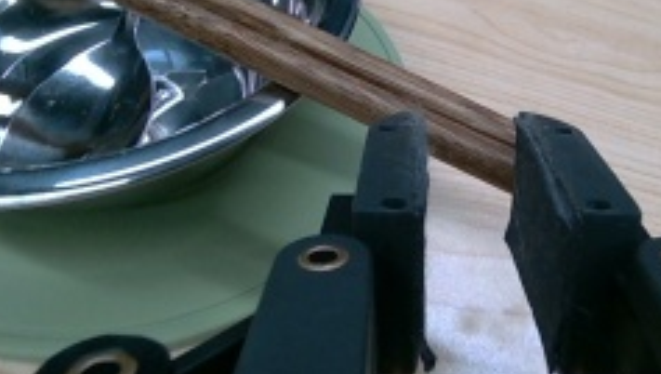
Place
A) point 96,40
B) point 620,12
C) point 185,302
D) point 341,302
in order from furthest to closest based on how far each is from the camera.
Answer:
point 620,12, point 96,40, point 185,302, point 341,302

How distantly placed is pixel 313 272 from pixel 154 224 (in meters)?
0.104

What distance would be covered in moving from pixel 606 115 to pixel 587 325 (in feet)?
0.467

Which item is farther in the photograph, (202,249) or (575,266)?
(202,249)

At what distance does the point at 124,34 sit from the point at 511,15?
0.453 feet

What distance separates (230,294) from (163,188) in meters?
0.030

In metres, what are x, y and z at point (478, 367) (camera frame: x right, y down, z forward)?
(0.036, 0.044, 0.147)

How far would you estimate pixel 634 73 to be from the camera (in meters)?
0.208

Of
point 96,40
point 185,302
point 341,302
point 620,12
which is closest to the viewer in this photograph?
point 341,302

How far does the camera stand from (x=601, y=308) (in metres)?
0.073

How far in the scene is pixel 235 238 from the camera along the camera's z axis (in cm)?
16.2

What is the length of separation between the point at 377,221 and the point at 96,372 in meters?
0.033

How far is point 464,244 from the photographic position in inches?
6.54

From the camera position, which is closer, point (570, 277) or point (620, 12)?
point (570, 277)

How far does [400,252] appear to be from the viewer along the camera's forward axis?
75 mm

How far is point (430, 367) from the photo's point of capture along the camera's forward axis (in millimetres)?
146

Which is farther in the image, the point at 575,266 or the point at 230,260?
the point at 230,260

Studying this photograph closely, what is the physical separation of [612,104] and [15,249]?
0.599 ft

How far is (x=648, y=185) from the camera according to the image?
178mm

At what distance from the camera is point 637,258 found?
68mm

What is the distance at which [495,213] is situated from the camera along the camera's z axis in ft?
0.564

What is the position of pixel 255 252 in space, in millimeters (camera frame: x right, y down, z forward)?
(-18, 16, 160)

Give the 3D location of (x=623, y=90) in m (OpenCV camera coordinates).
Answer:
(0.105, -0.034, 0.203)
